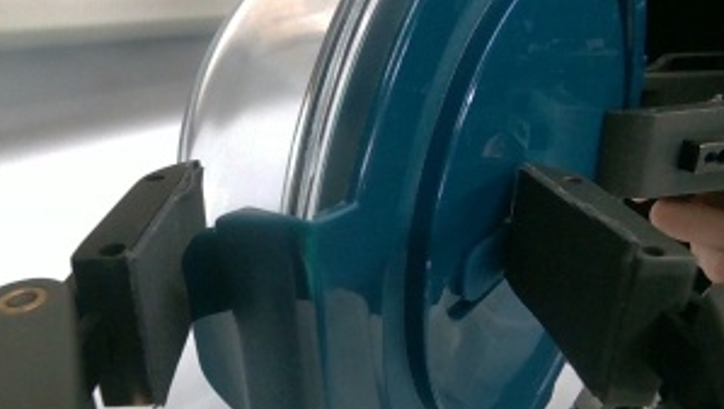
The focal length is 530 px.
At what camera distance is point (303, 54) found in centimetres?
10.1

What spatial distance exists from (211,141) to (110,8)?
151 millimetres

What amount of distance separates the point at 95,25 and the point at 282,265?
20.2cm

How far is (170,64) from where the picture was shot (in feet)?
0.846

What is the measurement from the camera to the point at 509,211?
0.115 m

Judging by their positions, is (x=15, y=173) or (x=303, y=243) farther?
(x=15, y=173)

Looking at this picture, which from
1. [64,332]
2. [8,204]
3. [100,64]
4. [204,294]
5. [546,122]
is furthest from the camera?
[100,64]

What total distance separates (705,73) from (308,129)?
0.185 meters

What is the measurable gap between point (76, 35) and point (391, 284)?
0.203 meters

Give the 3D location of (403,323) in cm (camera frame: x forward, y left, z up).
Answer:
(9.3, -0.7, -2.1)

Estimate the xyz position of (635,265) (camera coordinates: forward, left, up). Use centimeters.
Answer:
(7.8, -3.9, -0.9)

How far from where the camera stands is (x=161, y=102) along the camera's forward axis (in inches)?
9.63

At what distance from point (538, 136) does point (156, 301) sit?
0.296 feet

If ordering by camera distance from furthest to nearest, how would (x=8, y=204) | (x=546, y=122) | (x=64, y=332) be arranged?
(x=8, y=204) > (x=546, y=122) > (x=64, y=332)

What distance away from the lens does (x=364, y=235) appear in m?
0.079

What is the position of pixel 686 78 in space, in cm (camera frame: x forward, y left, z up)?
(20.1, -11.8, 4.6)

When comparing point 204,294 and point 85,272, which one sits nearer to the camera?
point 85,272

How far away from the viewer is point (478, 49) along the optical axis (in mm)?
93

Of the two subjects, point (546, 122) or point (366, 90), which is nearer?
point (366, 90)

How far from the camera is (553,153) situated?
0.133m

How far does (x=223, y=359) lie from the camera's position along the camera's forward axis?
0.324ft

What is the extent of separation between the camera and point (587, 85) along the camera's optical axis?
0.142m

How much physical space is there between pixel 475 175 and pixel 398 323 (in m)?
0.031
